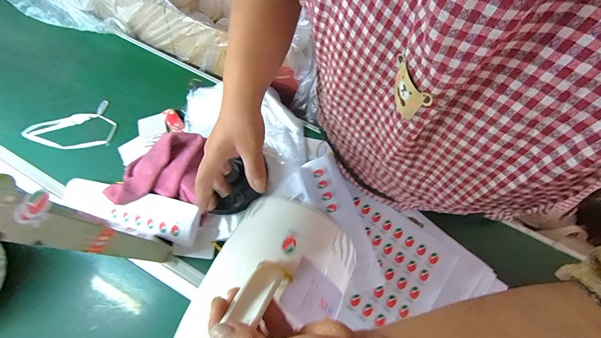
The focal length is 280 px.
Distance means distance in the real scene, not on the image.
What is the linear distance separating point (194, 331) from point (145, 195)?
273 millimetres

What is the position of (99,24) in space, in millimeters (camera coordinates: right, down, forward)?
(-452, -325, 622)

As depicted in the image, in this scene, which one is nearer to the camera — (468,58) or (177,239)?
(468,58)

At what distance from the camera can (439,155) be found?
9.88 inches

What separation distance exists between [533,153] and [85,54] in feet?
2.69

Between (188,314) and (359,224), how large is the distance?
0.29m

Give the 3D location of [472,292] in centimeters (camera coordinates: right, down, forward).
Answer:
(27.1, 19.5, 43.6)

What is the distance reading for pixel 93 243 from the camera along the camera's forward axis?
0.29 metres

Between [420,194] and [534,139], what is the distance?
0.14 meters

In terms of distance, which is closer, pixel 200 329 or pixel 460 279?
pixel 200 329

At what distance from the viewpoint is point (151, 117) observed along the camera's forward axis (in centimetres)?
55.0

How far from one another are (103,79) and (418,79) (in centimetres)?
66.5

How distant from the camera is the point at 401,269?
44.6 cm

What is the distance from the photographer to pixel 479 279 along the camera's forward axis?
445 millimetres

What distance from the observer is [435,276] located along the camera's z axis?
441 mm

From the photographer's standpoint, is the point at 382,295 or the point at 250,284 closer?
the point at 250,284

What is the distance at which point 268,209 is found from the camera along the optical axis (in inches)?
12.77

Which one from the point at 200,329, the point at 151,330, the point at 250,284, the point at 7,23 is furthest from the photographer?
the point at 7,23

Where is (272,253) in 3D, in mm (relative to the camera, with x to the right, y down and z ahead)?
(-28, 86, 281)

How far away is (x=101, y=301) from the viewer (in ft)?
1.44

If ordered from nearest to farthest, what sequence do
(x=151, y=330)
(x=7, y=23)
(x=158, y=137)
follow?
(x=151, y=330) < (x=158, y=137) < (x=7, y=23)

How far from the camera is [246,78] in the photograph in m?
0.32
